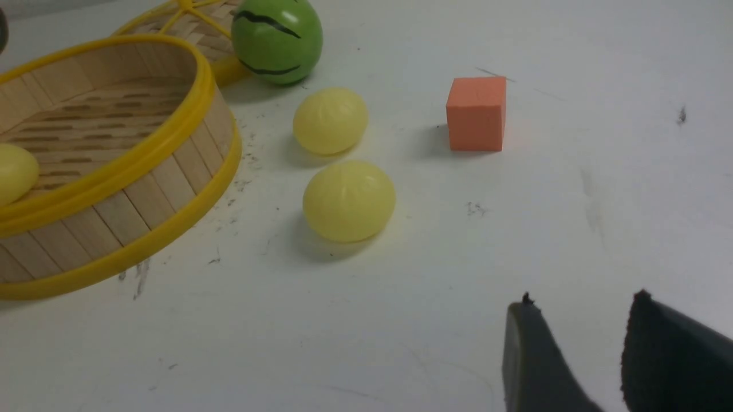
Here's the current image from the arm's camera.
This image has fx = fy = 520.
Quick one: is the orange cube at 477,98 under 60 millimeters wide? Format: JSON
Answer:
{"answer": true}
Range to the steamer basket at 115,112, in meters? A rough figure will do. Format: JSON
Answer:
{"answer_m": 0.41}
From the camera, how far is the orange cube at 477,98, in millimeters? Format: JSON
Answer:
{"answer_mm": 321}
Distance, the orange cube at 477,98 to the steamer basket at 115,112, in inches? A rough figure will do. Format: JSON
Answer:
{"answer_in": 11}
